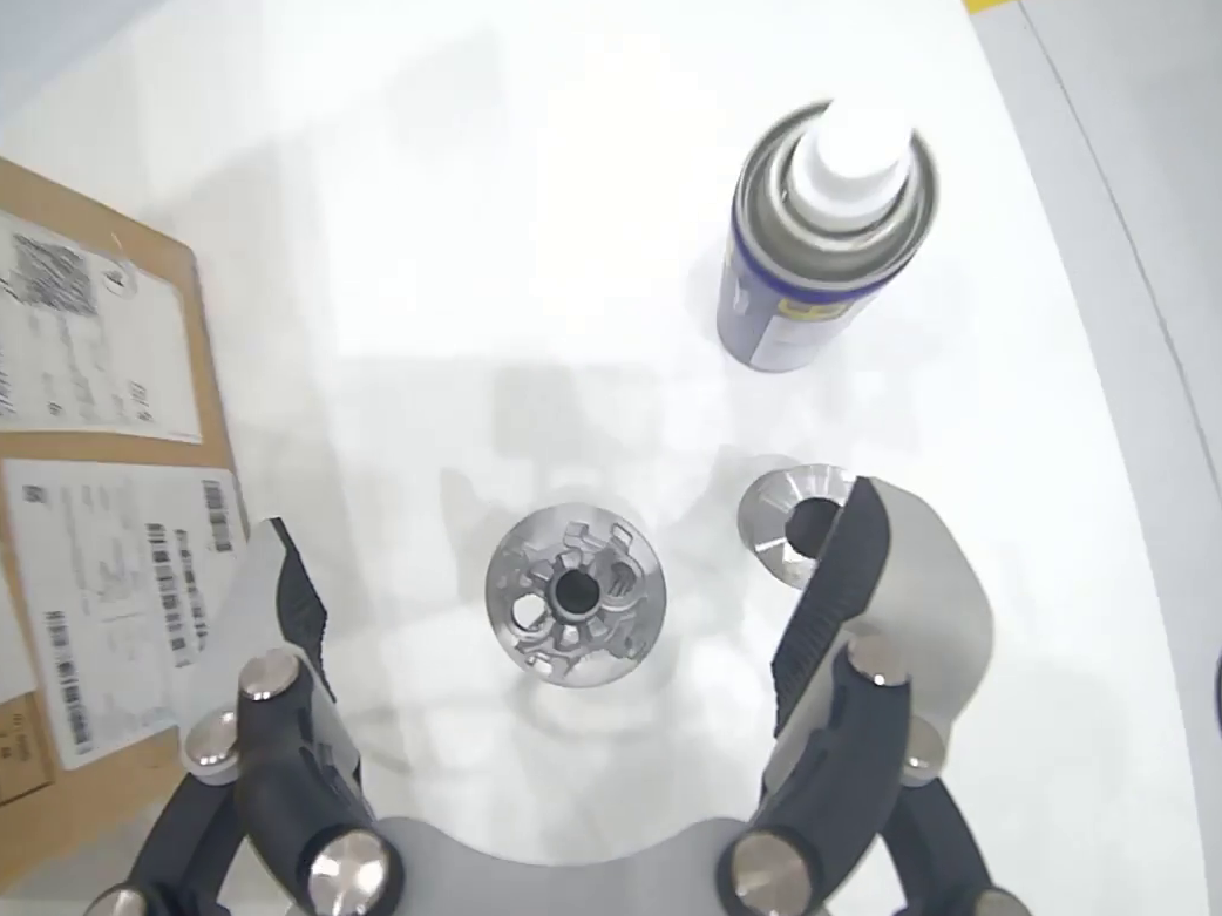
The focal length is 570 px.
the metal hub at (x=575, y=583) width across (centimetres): 5.7
